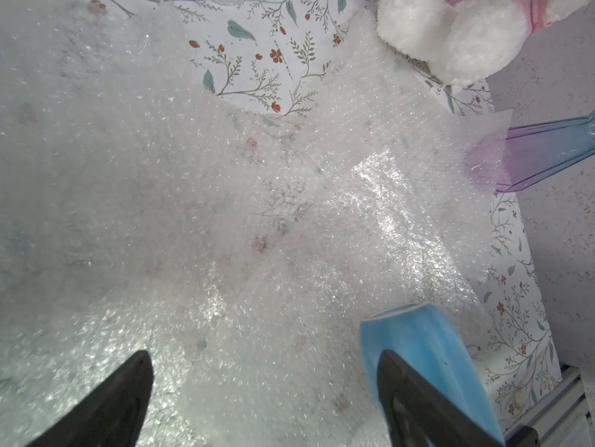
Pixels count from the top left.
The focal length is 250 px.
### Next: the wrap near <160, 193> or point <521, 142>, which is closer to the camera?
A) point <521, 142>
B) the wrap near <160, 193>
B

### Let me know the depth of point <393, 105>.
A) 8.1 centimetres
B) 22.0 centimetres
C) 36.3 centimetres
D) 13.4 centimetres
C

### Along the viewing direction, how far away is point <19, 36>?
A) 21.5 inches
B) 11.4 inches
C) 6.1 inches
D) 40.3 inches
C

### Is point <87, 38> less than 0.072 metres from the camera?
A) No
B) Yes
A

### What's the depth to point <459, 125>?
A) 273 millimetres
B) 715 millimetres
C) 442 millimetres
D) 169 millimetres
C

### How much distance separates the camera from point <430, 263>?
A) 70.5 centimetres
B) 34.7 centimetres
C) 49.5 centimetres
B

